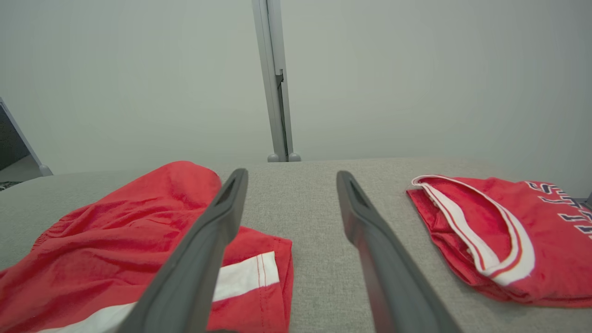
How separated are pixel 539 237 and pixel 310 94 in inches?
21.83

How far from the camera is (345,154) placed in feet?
2.376

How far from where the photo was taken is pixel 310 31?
58.1 cm

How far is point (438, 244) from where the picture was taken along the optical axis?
0.229 m

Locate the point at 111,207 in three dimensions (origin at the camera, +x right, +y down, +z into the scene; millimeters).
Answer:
(-244, 61, 296)

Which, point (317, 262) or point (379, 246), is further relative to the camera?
point (317, 262)

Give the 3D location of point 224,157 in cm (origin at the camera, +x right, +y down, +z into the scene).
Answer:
(-24.1, -1.6, 77.5)

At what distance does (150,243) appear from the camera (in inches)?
9.04

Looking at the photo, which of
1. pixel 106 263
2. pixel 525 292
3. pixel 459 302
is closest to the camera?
pixel 525 292

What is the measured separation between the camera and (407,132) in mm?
669

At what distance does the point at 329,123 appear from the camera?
685 millimetres

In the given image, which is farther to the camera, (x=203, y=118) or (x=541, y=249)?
(x=203, y=118)

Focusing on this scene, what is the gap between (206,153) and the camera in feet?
2.553

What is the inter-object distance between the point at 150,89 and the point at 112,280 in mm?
660

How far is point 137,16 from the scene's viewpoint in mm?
607

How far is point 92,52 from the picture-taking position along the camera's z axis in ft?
2.183

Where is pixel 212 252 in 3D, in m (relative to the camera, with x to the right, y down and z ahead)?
(-0.025, 0.028, 0.069)

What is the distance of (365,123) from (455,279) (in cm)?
52.6

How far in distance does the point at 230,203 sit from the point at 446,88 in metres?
0.711

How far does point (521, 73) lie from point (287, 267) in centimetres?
76.8

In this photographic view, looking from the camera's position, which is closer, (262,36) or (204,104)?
(262,36)

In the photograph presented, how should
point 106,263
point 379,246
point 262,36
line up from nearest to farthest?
point 379,246
point 106,263
point 262,36

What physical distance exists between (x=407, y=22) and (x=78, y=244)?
73.0 centimetres
